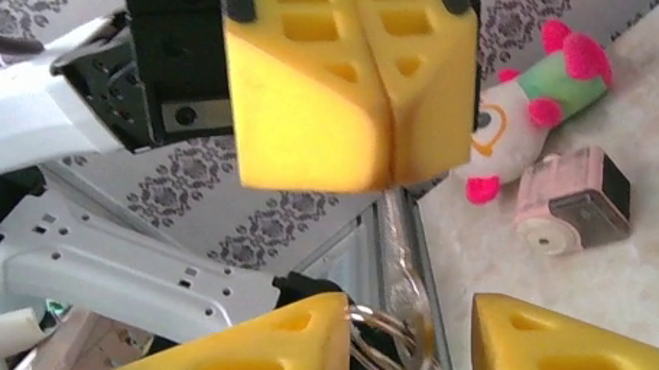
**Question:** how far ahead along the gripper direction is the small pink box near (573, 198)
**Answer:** About 28.6 cm along the axis.

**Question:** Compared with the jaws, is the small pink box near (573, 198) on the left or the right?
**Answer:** Hmm, right.

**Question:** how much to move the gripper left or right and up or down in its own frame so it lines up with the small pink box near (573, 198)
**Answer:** It's 12.5 cm right and 17.6 cm down.

